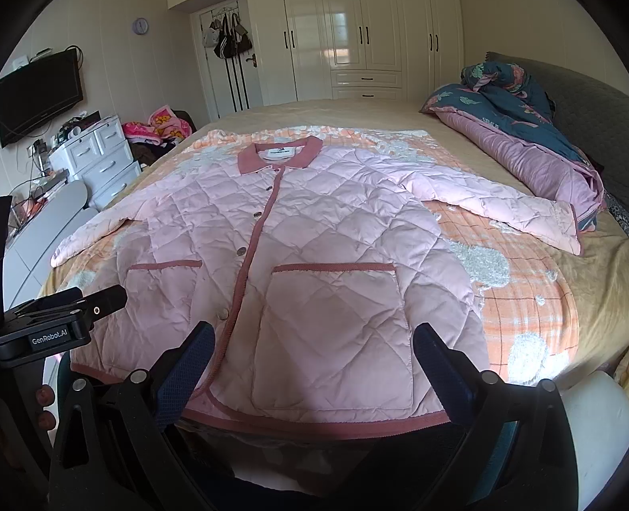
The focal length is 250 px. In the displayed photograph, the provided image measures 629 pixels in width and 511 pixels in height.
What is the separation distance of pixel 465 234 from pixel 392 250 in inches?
5.78

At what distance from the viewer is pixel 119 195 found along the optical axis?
600 millimetres

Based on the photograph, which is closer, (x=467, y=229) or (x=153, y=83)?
(x=467, y=229)

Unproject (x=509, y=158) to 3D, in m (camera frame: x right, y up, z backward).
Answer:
(0.584, 0.291, -0.516)

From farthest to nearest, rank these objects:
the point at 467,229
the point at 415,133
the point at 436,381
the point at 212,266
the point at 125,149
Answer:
the point at 125,149 > the point at 415,133 > the point at 467,229 > the point at 212,266 > the point at 436,381

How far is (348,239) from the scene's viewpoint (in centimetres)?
28.8

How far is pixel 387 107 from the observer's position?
4.138 feet

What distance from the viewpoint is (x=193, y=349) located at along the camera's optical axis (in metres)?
0.084

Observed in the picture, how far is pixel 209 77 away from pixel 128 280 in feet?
11.929

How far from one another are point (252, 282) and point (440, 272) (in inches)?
7.68

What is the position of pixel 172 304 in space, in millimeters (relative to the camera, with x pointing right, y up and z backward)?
(-158, -54, -236)

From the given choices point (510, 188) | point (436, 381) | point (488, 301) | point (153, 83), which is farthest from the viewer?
point (153, 83)

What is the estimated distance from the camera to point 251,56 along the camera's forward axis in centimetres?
229.6

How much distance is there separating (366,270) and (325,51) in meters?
2.773

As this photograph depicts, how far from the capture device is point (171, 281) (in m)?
0.257

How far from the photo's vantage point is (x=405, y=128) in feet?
2.649

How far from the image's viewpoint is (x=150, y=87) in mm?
1664

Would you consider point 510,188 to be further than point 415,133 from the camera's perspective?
No

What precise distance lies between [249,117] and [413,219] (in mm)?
1288

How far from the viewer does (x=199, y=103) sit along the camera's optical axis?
2.672 meters

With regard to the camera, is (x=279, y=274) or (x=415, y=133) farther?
(x=415, y=133)

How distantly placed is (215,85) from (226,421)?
12.410 feet

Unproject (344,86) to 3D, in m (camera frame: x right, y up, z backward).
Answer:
(0.333, 1.862, -2.211)
